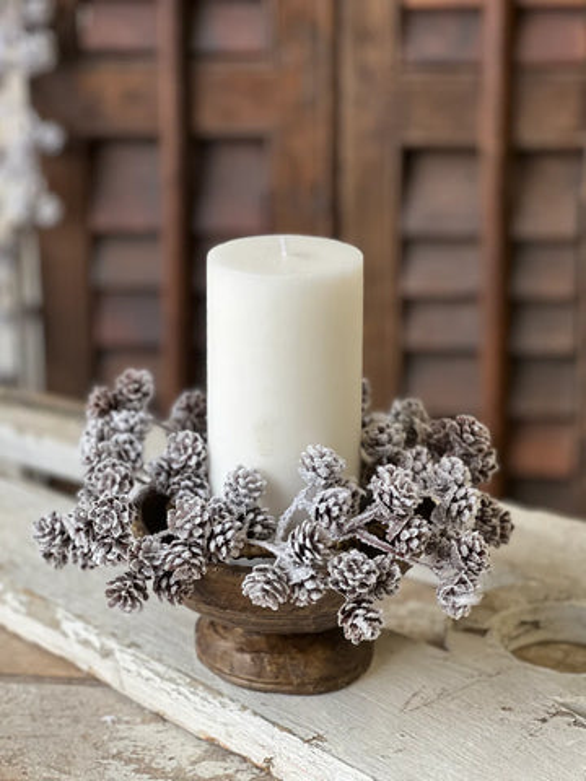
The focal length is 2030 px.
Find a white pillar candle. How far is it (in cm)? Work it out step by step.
Pixel: (282, 357)
Edges: (272, 510), (288, 236)
Size in pixels = √((288 - 272)² + (510 - 236)²) = 274 px
Real size ≈ 13.3 cm
Depth = focal length × real size / size in pixels = 2030 × 13.3 / 274 = 98.5 cm
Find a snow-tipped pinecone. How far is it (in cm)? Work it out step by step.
Pixel: (225, 532)
Edges: (217, 498), (228, 558)
Size in pixels = √((228 - 217)² + (558 - 498)²) = 61 px
Real size ≈ 2.9 cm
Depth = focal length × real size / size in pixels = 2030 × 2.9 / 61 = 96.5 cm
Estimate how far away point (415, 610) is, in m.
1.158
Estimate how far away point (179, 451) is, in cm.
101.9
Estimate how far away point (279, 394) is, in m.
0.987
